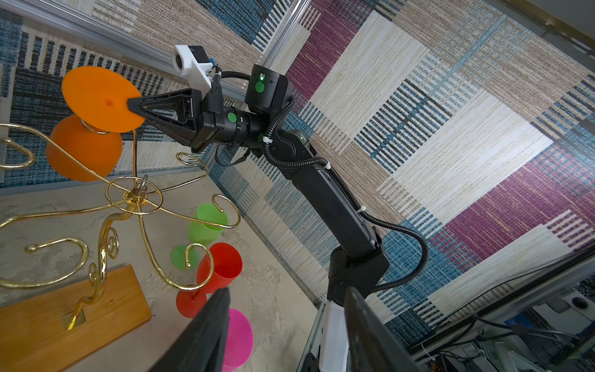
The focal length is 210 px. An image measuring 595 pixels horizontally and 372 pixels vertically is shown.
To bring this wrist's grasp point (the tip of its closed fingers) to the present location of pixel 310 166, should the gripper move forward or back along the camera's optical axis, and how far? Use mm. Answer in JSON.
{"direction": "forward", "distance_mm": 239}

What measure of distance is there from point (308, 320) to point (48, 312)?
2.094 feet

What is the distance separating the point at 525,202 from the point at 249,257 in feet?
2.631

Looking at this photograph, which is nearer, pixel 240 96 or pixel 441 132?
pixel 441 132

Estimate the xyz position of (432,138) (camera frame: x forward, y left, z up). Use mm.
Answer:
(601, -424, 111)

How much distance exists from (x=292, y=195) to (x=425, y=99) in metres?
0.511

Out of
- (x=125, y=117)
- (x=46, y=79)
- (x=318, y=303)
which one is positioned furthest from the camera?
(x=318, y=303)

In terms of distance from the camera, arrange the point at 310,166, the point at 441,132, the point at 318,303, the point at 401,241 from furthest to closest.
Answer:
the point at 318,303 → the point at 401,241 → the point at 441,132 → the point at 310,166

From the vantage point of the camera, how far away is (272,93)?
0.330 meters

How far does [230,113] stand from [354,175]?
50.7 cm

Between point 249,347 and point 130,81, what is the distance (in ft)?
1.975

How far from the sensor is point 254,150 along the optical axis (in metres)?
0.371

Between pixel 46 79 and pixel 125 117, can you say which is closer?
pixel 125 117

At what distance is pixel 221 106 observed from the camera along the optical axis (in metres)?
0.289

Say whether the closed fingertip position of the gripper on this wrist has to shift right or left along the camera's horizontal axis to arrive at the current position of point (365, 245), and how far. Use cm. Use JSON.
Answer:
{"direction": "right", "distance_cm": 13.2}

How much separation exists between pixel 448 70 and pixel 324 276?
0.730 m

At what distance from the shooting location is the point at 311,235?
2.617ft

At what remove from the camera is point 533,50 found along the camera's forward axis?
1.628 ft

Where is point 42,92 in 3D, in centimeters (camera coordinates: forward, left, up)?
(40.2, 47.1, 15.8)

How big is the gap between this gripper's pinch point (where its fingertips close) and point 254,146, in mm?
288

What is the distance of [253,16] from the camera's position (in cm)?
61.1

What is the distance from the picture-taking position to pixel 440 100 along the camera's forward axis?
22.82 inches

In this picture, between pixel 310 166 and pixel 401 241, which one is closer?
pixel 310 166

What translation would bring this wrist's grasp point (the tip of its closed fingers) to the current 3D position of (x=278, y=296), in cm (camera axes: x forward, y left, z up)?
(60.0, 2.5, -31.1)

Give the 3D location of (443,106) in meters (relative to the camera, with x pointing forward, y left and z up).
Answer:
(0.579, -0.439, 0.190)

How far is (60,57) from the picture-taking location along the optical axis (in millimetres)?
387

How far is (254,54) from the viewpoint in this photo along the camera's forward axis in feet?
2.362
